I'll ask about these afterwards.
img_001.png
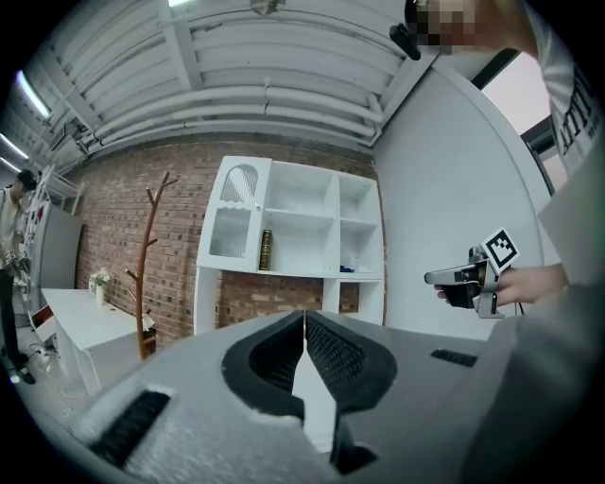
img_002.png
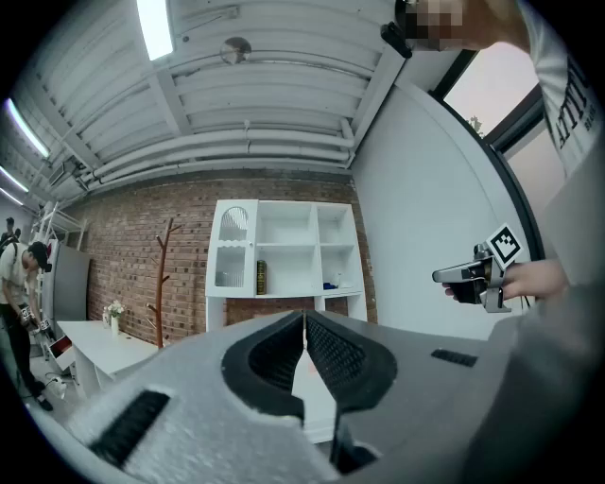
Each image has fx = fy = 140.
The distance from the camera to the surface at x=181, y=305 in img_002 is 92.5 centimeters.
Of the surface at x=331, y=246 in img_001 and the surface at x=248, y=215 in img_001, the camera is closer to the surface at x=248, y=215 in img_001.
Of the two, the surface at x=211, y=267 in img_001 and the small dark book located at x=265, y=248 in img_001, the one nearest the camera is the surface at x=211, y=267 in img_001.
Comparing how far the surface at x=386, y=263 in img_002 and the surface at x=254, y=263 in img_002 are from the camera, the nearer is the surface at x=254, y=263 in img_002.
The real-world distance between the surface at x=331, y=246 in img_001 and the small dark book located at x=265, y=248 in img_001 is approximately 36.6 centimeters.
